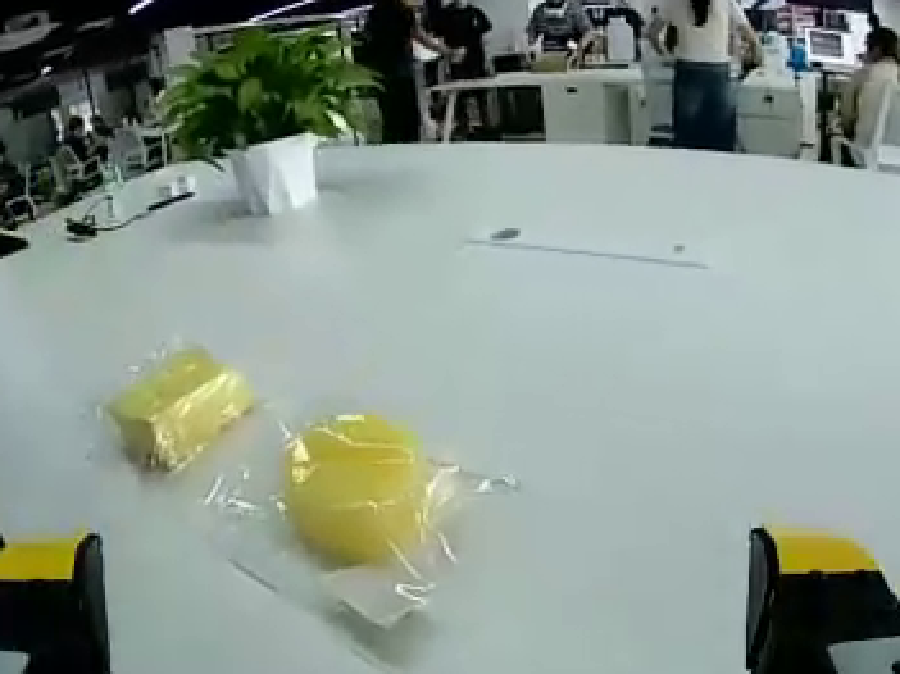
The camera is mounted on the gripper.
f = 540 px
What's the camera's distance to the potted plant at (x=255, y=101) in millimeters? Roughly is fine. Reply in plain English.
The z-distance from the camera to the potted plant at (x=255, y=101) is 747 mm.
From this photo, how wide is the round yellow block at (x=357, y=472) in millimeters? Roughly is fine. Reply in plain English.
The estimated width of the round yellow block at (x=357, y=472) is 73 mm.
